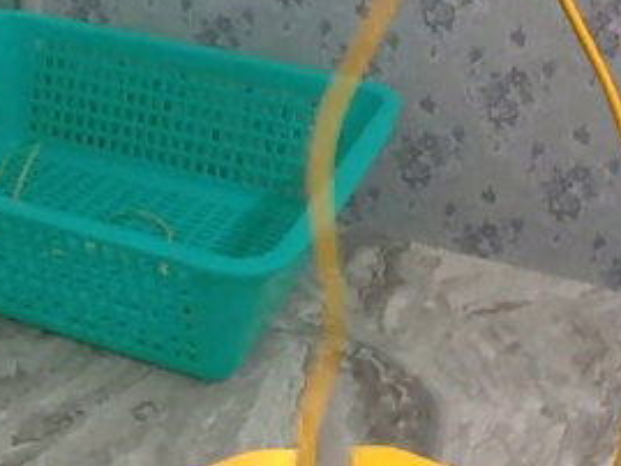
<question>Distance of point <114, 139> from the lens? (Unit: inches) Just the number.</question>
<answer>28.0</answer>
<question>Let me know the depth of point <363, 372>. (Unit: inches) Just the number.</question>
<answer>21.1</answer>
<question>Which one is more in the foreground, point <151, 354> or point <51, 109>?</question>
<answer>point <151, 354></answer>
<question>How far do you reckon point <539, 88> is from point <599, 437>? (Unit: inches) Just the number.</question>
<answer>10.3</answer>
<question>Please determine whether point <539, 88> is closer to the camera than point <599, 437>.</question>
<answer>no</answer>
